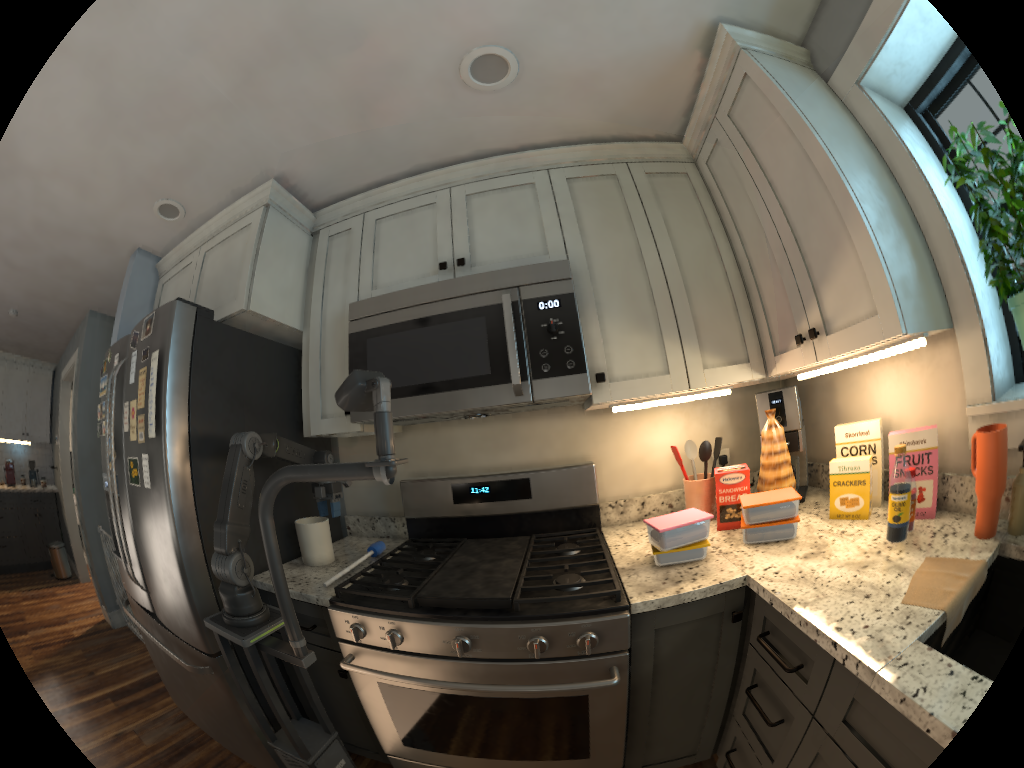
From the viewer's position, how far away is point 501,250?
3.642 feet

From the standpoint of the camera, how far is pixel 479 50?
2.149 feet

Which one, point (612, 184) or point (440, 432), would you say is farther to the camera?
point (440, 432)

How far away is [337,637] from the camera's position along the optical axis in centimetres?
66.5

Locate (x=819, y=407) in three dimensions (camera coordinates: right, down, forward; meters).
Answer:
(1.207, 0.092, 0.954)

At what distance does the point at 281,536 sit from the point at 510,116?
1733 millimetres

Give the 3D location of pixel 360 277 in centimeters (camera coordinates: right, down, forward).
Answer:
(-57.8, -40.6, 117.2)

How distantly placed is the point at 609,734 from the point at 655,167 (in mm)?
1873

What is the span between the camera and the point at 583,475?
117.5 centimetres

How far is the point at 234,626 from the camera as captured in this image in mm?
460

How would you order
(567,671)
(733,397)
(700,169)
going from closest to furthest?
1. (567,671)
2. (700,169)
3. (733,397)

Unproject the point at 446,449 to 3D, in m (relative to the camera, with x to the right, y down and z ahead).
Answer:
(-0.270, 0.270, 1.373)

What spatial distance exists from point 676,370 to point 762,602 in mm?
706

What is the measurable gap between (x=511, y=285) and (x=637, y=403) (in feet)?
1.84

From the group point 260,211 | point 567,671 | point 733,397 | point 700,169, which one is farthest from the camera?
point 733,397

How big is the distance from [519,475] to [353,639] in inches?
30.95

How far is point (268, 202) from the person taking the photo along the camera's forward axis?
962 mm

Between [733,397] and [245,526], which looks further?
[733,397]

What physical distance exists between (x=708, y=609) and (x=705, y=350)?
761 millimetres

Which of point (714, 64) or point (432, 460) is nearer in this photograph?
point (714, 64)

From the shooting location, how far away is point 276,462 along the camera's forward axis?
104.3 centimetres

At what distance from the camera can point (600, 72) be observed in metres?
0.75

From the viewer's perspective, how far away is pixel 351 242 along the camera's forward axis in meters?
1.21
